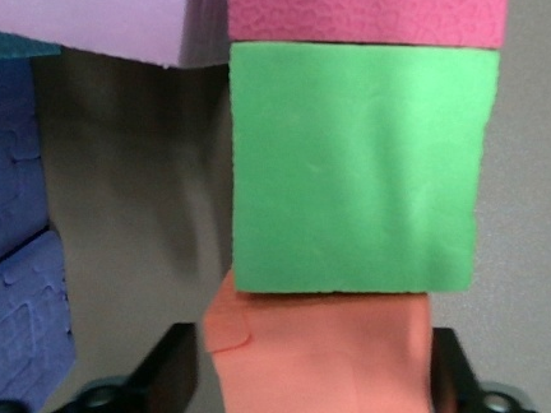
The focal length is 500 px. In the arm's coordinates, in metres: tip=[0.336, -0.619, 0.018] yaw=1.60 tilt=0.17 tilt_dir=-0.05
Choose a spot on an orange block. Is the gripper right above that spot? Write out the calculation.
Orange block: at (315, 385)
Going straight down, the gripper lands at: (313, 360)
Error right in the image ≈ 0.003 m
Error up in the image ≈ 0.014 m (measured in the arm's xy plane; from this camera angle, the point appears below the landing spot)
Image right, in the arm's axes = (cos(yaw), sin(yaw)) = (cos(1.60), sin(1.60)) = (-0.029, 1.000)
Image up, in the arm's axes = (-sin(yaw), cos(yaw)) = (-1.000, -0.029)
Move = error right · image right + error up · image up = 0.003 · (-0.029, 1.000) + 0.014 · (-1.000, -0.029) = (-0.014, 0.003) m
Goal = tip + move = (0.336, -0.619) + (-0.014, 0.003) = (0.322, -0.616) m
Length of the move = √((-0.014)² + 0.003²) = 0.014 m
Lined up (within 0.02 m)? 0.014 < 0.02, so yes
